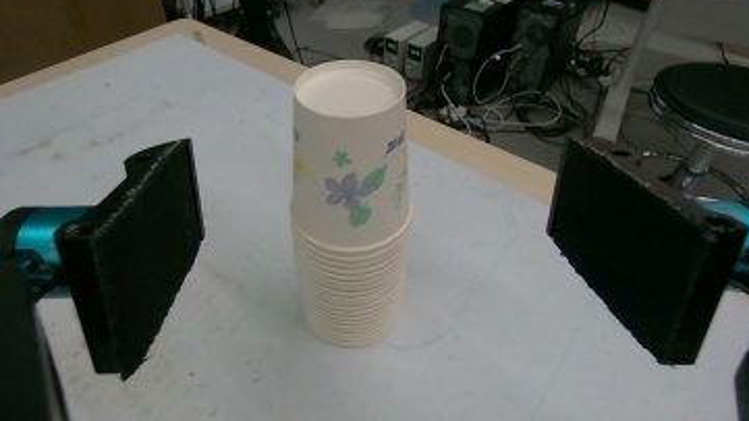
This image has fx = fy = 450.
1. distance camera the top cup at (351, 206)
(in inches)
Around 9 inches.
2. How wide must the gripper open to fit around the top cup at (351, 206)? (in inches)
My estimate is 2 inches.
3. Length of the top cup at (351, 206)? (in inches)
Roughly 4 inches at its longest.
